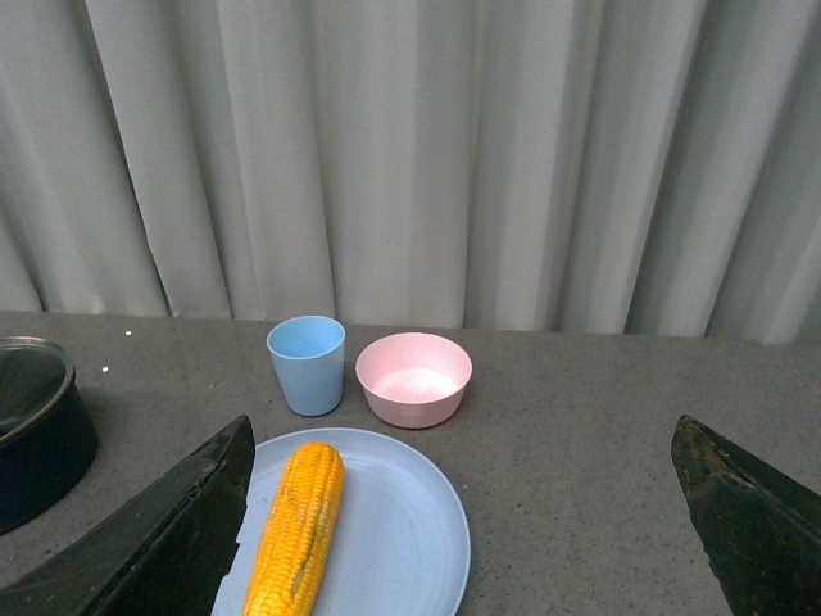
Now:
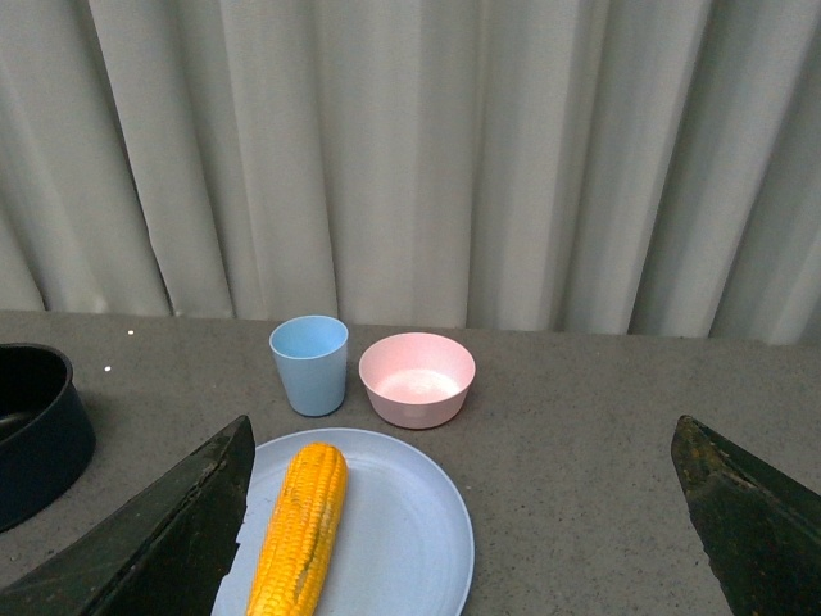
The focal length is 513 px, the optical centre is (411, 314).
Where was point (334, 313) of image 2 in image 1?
[331, 314]
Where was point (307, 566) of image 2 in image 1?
[303, 565]
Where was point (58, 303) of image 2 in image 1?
[56, 304]
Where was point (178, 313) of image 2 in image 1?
[176, 314]
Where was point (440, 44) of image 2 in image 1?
[436, 45]
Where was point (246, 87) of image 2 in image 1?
[243, 89]
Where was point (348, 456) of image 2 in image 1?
[345, 455]
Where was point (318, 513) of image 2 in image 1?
[315, 513]
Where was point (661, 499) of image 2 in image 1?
[656, 498]
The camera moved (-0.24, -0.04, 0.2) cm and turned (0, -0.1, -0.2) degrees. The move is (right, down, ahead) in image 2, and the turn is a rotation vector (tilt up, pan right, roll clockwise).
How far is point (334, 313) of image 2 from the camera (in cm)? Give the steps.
Match in image 1: (331, 314)
Lens distortion: small
With the camera's turn undone = (331, 314) rotated by (0, 0.1, 0.2) degrees = (332, 314)
Disparity in x = 332 - 334 = -2 px, too small to triangulate
Depth by eye ≈ 69.1 cm
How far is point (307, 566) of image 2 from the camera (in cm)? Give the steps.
Match in image 1: (303, 565)
Lens distortion: small
With the camera's turn undone = (303, 565) rotated by (0, 0.1, 0.2) degrees = (303, 565)
Disparity in x = 303 - 307 = -4 px, too small to triangulate
Depth by eye ≈ 33.7 cm
